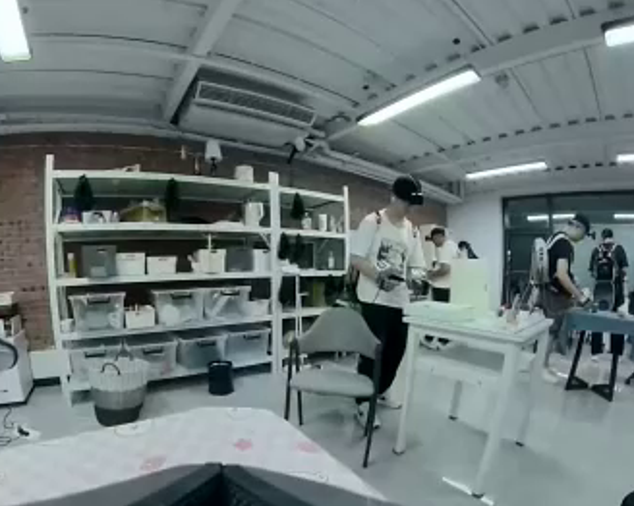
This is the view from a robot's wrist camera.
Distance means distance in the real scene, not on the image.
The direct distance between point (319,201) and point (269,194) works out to seventy-five centimetres.
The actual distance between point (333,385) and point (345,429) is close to fifty-eight centimetres.
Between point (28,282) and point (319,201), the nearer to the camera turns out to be point (28,282).
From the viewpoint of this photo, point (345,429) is one hundred seventy-two centimetres away.
